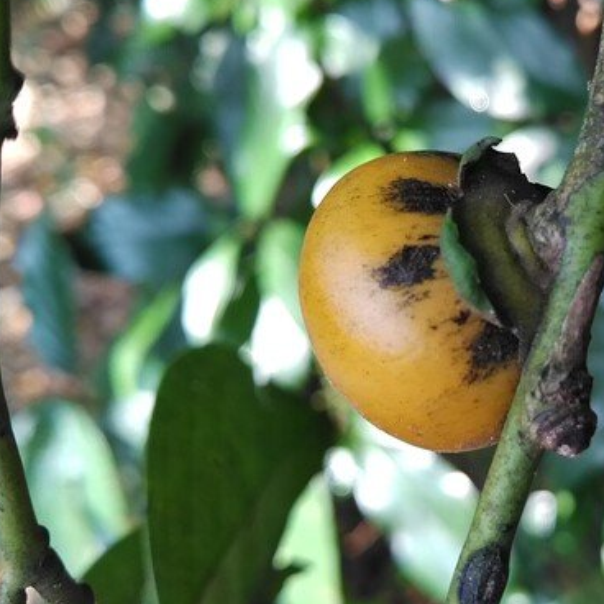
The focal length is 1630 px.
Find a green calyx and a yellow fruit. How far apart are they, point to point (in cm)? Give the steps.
Green calyx: pixel (496, 240), depth ≈ 14.2 cm
Yellow fruit: pixel (402, 307), depth ≈ 14.3 cm
Gap in the image plane ≈ 1.0 cm
Depth gap = 14.3 − 14.2 = 0.1 cm
Straight-line distance = √(gap in the image plane² + depth gap²) = √(1.0² + 0.1²) = 1.0 cm
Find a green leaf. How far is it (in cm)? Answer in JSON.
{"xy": [219, 504], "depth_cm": 20.3}
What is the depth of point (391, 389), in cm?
14.4
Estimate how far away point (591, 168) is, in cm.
13.5
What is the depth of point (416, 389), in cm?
14.3
